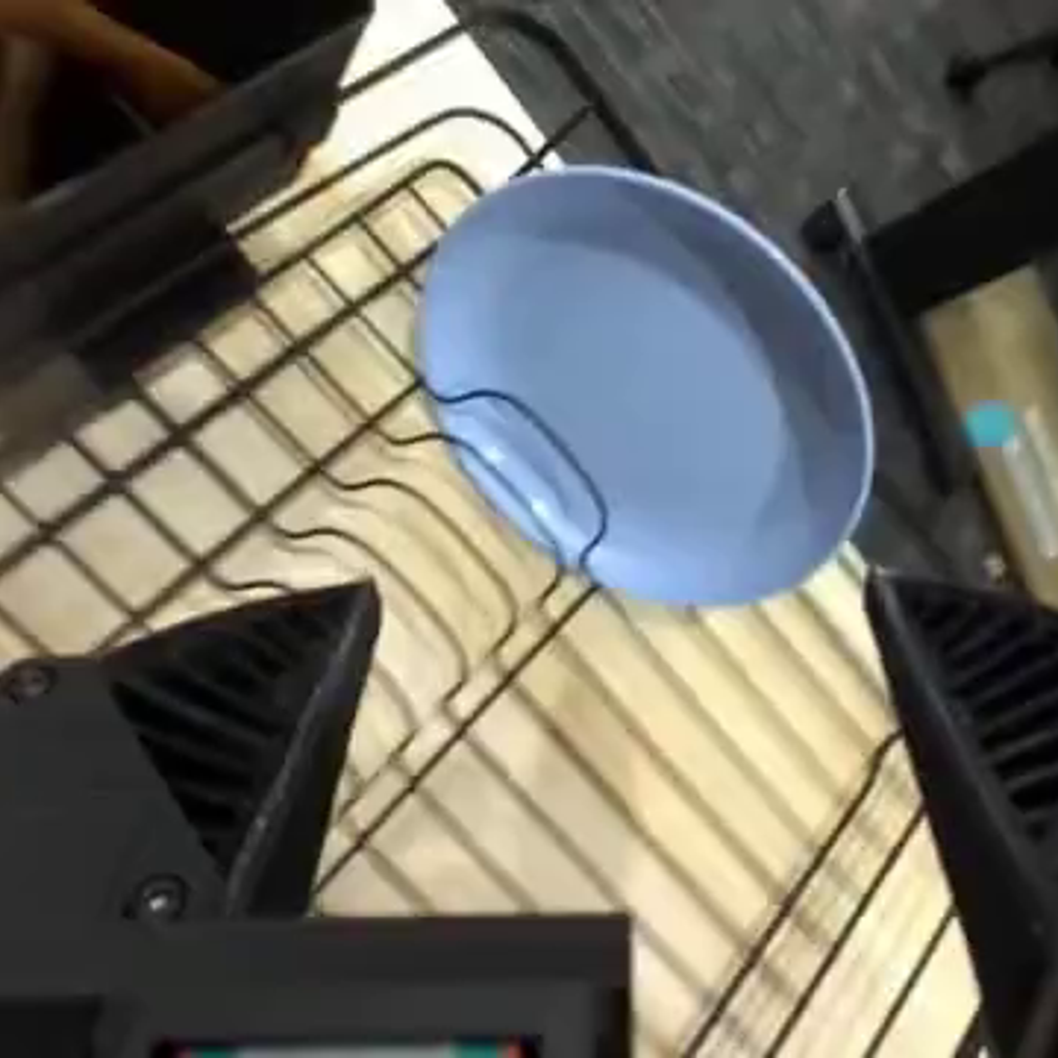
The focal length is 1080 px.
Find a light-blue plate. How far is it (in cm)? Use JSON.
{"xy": [648, 383], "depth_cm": 40.6}
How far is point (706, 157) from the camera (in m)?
1.786
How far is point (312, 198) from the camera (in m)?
0.426
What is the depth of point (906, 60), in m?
2.064
